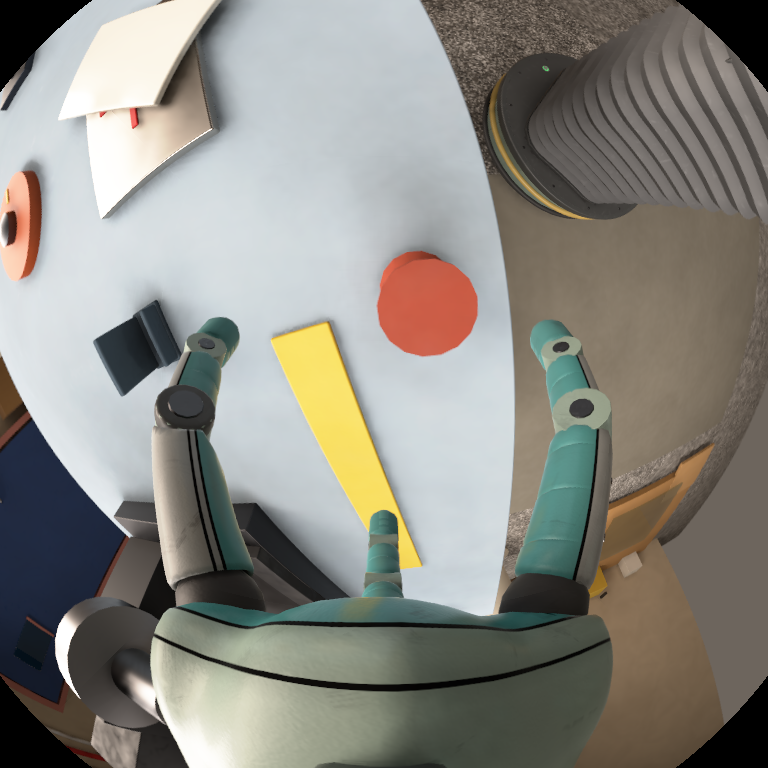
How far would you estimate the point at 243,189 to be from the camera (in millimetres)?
156

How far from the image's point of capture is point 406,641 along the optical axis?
19mm

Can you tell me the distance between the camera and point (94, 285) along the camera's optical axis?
0.180 meters

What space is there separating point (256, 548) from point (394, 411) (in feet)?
0.827

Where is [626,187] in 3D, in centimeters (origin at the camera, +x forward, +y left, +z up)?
(36.0, -51.5, 41.7)

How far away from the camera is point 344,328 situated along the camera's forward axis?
0.211 meters

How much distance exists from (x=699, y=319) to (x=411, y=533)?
1899mm

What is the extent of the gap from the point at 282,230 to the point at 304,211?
20 mm

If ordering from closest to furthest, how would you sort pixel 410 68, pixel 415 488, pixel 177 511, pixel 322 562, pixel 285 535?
pixel 177 511
pixel 410 68
pixel 415 488
pixel 285 535
pixel 322 562

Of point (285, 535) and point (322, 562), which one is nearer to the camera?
point (285, 535)

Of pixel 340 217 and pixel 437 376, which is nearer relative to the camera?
pixel 340 217

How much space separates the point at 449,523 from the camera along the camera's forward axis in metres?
0.337

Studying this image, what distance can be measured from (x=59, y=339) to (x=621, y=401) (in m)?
1.939

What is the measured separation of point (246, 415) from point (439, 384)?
17.9cm

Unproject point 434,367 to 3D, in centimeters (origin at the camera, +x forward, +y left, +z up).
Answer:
(22.7, -4.0, 1.3)

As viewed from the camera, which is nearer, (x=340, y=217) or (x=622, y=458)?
(x=340, y=217)

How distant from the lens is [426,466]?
11.10 inches

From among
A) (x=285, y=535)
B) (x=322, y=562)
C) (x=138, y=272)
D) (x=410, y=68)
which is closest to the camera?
(x=410, y=68)

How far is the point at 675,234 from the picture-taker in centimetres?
71.6

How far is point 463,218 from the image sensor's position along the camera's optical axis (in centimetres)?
16.9

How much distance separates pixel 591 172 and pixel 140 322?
84.5 cm

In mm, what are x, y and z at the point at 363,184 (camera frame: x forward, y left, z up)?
(159, 13, 131)

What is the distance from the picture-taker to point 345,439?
10.17 inches
